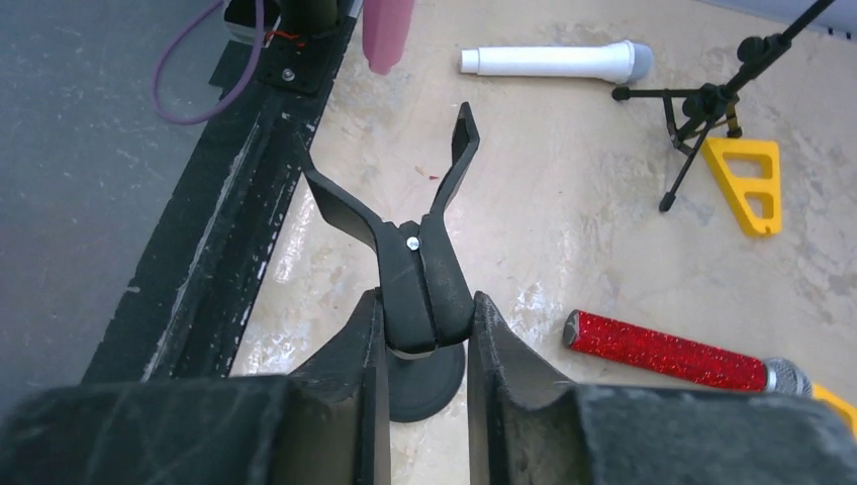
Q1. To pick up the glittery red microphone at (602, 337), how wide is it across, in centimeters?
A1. 3.6 cm.

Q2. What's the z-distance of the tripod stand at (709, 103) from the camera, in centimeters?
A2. 45.1 cm.

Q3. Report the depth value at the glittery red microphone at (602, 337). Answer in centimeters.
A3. 40.5 cm.

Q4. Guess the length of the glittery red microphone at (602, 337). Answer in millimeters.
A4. 224 mm.

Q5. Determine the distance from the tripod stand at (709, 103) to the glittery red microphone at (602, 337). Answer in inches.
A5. 10.7 in.

